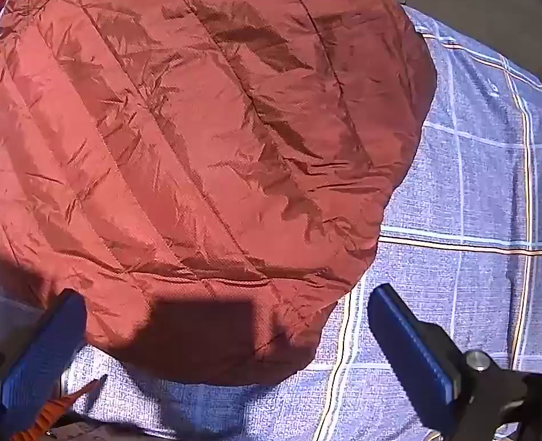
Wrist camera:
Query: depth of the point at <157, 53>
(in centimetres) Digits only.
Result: 29.1
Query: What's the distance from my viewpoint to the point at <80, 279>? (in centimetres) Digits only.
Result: 31.9
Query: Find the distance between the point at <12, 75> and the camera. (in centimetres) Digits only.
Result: 29.0
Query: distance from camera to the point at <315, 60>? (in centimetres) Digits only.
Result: 29.8
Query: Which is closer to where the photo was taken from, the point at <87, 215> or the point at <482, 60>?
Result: point at <87, 215>
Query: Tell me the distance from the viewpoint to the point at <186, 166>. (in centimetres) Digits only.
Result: 30.7
